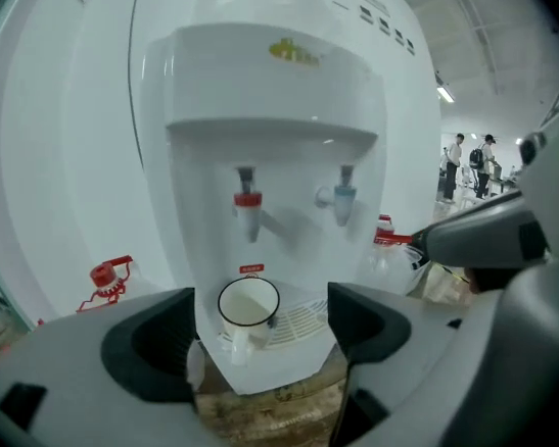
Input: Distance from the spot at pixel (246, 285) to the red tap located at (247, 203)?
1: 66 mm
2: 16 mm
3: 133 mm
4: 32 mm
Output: 3
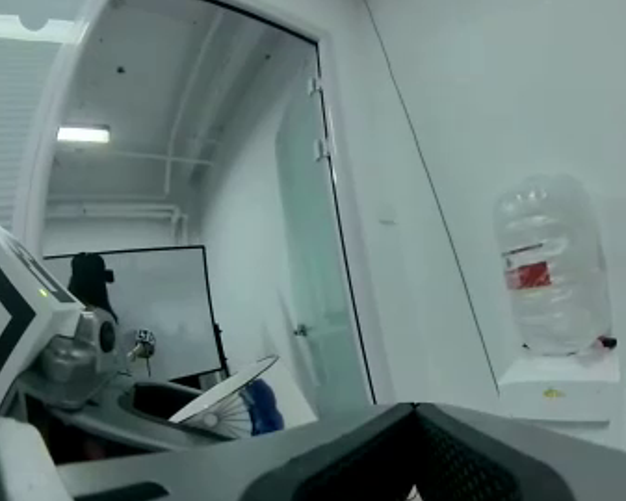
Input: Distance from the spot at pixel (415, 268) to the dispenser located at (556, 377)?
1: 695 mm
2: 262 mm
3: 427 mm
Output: 1
